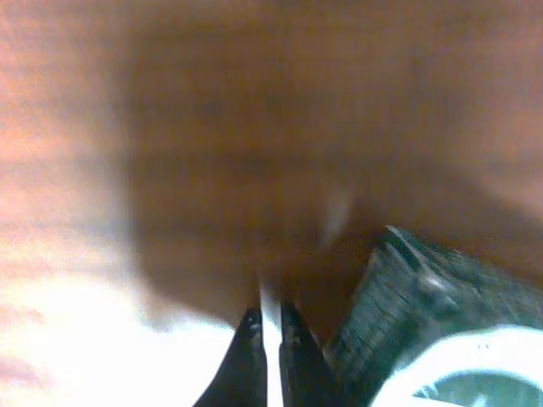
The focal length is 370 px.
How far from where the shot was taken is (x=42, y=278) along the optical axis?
94mm

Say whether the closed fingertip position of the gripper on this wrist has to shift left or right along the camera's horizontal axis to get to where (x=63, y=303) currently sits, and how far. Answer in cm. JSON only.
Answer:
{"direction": "left", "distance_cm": 5.2}

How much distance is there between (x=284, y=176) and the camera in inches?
3.48

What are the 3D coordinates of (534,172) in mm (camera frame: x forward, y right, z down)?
(90, 64, -8)

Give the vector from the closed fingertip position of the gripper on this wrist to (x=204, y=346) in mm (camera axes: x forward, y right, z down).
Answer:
(5, -16, 5)

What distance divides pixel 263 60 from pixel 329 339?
0.074 metres

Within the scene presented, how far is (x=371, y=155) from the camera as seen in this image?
8.8 centimetres

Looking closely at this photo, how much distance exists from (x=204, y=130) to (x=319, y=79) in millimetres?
29

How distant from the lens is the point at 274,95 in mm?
83

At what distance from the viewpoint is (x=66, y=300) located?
0.095m

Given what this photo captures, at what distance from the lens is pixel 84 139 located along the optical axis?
0.277 ft

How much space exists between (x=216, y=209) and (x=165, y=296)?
0.028 metres

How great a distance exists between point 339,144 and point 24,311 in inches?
3.68

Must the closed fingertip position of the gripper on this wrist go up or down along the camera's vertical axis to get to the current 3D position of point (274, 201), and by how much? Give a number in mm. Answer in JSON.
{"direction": "up", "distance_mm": 35}

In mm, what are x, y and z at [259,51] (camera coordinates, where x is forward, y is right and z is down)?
(81, -3, -34)

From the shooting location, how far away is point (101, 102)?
0.082 meters

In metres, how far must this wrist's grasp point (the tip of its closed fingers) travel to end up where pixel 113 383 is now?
0.046

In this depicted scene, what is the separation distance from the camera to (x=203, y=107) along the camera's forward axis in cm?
8.3

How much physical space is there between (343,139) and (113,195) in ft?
0.186

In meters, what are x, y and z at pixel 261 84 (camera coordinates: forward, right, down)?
(0.083, -0.002, -0.027)

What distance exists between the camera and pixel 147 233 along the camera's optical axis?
0.299 feet
